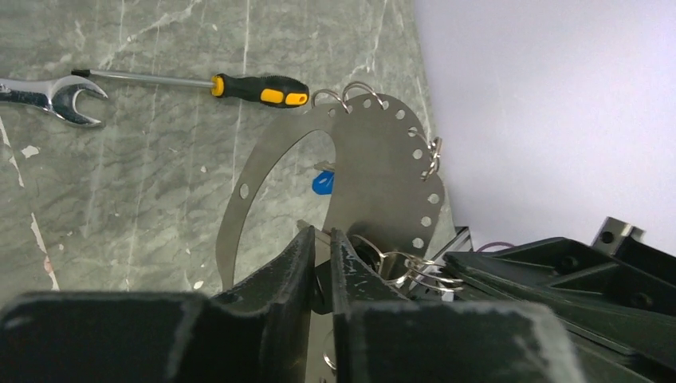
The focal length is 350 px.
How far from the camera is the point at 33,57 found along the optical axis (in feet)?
0.691

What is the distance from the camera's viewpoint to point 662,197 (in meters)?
0.521

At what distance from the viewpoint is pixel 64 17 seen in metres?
0.225

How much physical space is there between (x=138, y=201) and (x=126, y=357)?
0.252m

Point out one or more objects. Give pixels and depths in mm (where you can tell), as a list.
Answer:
- keyring (383, 183)
- blue key (321, 183)
- screwdriver (258, 88): 313 mm
- wrench (56, 96): 214 mm

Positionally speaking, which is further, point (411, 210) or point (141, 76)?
point (141, 76)

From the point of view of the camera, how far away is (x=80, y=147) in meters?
0.225

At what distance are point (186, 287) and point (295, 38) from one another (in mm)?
283

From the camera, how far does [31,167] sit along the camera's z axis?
0.675ft

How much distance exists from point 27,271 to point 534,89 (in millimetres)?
690

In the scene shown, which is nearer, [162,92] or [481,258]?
[481,258]

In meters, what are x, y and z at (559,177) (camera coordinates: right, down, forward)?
(0.389, -0.028, 0.598)

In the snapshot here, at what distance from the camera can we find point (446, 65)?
670 mm

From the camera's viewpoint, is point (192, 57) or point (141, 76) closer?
point (141, 76)

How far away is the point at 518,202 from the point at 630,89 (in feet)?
0.792

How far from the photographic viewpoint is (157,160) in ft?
0.859

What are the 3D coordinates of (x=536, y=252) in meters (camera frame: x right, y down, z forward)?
(0.093, 0.027, 0.159)

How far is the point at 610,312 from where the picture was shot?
11.7cm
